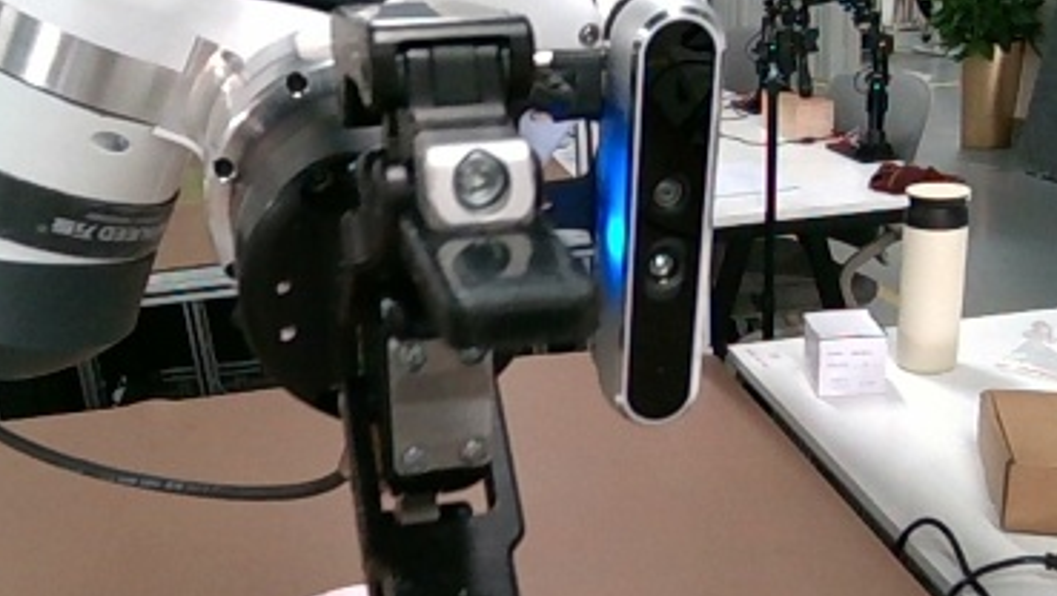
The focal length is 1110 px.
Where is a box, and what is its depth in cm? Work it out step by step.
Pixel: (846, 351)
Opposite edges: (805, 355), (885, 349)
Span in the image = √((885 - 805)² + (355 - 349)²) = 80 px
Physical span ≈ 8.8 cm
Depth = focal length × physical span / span in the image = 1110 × 8.8 / 80 = 122.1 cm
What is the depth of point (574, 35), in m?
0.290
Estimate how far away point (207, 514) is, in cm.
109.3
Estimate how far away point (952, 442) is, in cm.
111.1
